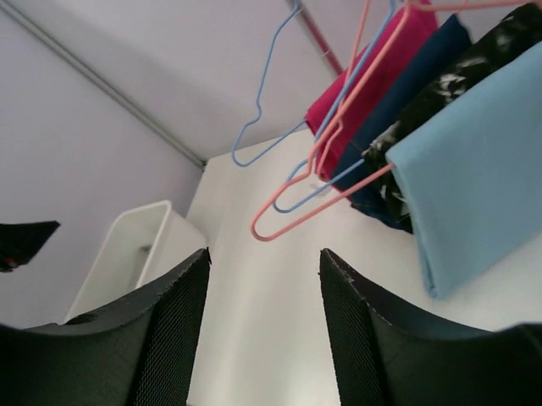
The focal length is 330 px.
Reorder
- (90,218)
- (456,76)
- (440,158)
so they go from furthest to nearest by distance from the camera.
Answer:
1. (90,218)
2. (456,76)
3. (440,158)

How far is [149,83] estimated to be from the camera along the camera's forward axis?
3.036 feet

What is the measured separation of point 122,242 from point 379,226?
2.334ft

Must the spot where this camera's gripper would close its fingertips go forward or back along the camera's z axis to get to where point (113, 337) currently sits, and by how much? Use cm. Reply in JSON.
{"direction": "back", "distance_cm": 9.3}

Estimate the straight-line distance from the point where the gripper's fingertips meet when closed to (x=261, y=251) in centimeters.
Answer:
62.3

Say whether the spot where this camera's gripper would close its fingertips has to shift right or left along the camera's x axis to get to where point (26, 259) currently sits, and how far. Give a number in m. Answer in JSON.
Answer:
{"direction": "left", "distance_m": 0.375}

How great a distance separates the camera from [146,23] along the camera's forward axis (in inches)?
29.89

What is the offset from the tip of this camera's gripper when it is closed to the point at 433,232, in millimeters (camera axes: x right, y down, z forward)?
(183, 9, 216)

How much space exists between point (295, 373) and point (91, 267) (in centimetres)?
63.1

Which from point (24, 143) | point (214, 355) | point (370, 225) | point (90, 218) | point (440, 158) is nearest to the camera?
point (440, 158)

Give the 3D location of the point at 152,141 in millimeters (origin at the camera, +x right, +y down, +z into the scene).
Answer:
(-387, -210, 1077)

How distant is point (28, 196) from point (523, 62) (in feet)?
3.16

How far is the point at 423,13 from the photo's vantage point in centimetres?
46.8

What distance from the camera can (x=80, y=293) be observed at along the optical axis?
0.84 meters

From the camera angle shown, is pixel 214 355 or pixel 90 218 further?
pixel 90 218

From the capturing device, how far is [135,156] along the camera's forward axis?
3.369ft

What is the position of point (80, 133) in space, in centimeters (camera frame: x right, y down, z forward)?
(-52.2, -20.0, 90.4)

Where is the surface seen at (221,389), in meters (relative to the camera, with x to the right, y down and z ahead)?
(-0.096, 0.356, 0.638)

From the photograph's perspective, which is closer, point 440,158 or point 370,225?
point 440,158

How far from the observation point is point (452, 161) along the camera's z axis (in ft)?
1.04

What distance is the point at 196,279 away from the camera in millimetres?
118

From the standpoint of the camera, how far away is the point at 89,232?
0.90 meters

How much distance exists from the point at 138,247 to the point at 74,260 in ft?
0.56

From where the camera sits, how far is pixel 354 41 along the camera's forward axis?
0.69 metres

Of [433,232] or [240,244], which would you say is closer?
[433,232]

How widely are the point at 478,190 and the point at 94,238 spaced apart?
902 mm

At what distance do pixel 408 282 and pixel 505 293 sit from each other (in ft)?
0.42
